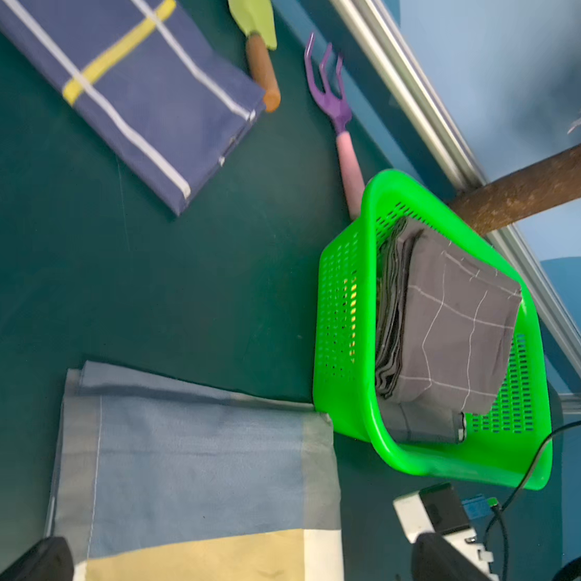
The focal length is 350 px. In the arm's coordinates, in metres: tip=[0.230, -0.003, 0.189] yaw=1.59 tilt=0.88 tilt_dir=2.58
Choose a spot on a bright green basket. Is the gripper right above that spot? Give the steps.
Bright green basket: at (343, 304)
Where the gripper would land: (105, 457)
Error right in the image ≈ 0.179 m
Error up in the image ≈ 0.113 m
Image right, in the arm's axes = (cos(yaw), sin(yaw)) = (cos(1.59), sin(1.59)) = (-0.019, 1.000)
Image up, in the arm's axes = (-sin(yaw), cos(yaw)) = (-1.000, -0.019)
Move = error right × image right + error up × image up = 0.179 × (-0.019, 1.000) + 0.113 × (-1.000, -0.019) = (-0.116, 0.177) m
New position = tip + move = (0.230, -0.003) + (-0.116, 0.177) = (0.114, 0.174) m
Distance to move = √((-0.116)² + 0.177²) = 0.212 m
Lined up (within 0.02 m)? 0.212 ≥ 0.02, so no
